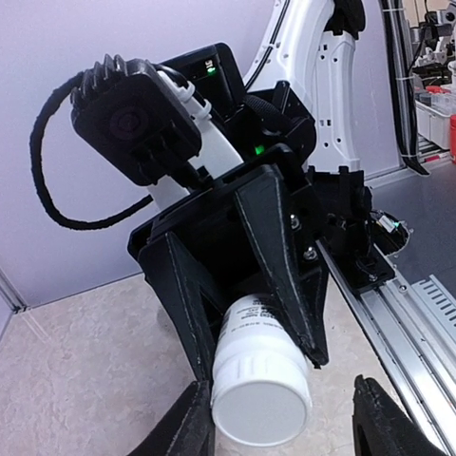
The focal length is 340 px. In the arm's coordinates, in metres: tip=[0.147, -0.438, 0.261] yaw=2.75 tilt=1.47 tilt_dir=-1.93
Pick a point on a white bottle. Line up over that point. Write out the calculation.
White bottle: at (261, 398)
Spot straight below the gripper: (282, 394)
Gap right in the image ≈ -0.003 m
Gap up in the image ≈ -0.006 m
Image right, in the arm's axes = (cos(yaw), sin(yaw)) = (cos(2.75), sin(2.75)) = (-0.924, 0.382)
Image up, in the arm's axes = (-sin(yaw), cos(yaw)) = (-0.382, -0.924)
Move = gap right × image right + gap up × image up = -0.003 × (-0.924, 0.382) + (-0.006) × (-0.382, -0.924) = (0.005, 0.004) m
Target = tip + move = (0.147, -0.438) + (0.005, 0.004) = (0.152, -0.434) m
Length of the move = √(0.005² + 0.004²) = 0.006 m
Lined up before moving (within 0.02 m)? 0.006 < 0.02, so yes
